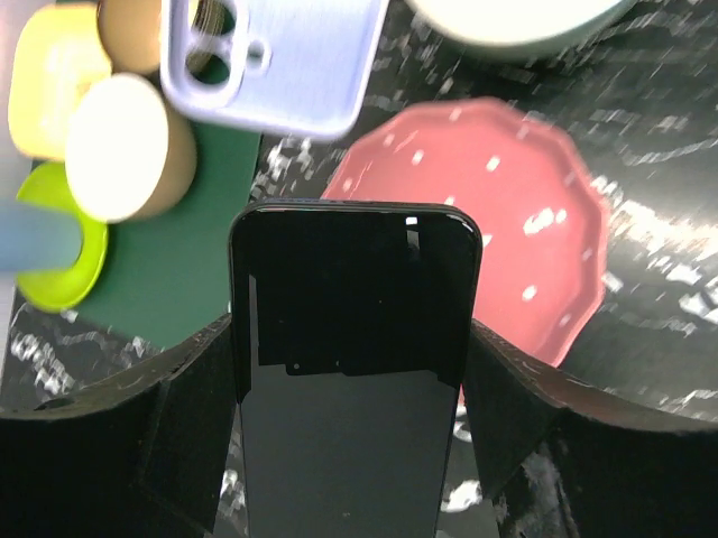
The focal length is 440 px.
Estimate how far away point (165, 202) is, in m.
0.36
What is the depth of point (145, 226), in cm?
41.5
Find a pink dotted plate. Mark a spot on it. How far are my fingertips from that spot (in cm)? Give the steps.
Where the fingertips would meet: at (355, 329), depth ≈ 14.9 cm
Pink dotted plate: at (512, 170), depth ≈ 28.3 cm
Ahead = object depth - fingertip depth = 28.3 - 14.9 = 13.4 cm
Right of the fingertips ≈ 10.0 cm
Down from the fingertips ≈ -8.6 cm
Straight-line distance = √(ahead² + right² + down²) = √(13.4² + 10.0² + (-8.6)²) = 18.8 cm
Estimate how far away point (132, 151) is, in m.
0.35
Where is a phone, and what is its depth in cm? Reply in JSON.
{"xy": [352, 294], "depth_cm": 12.4}
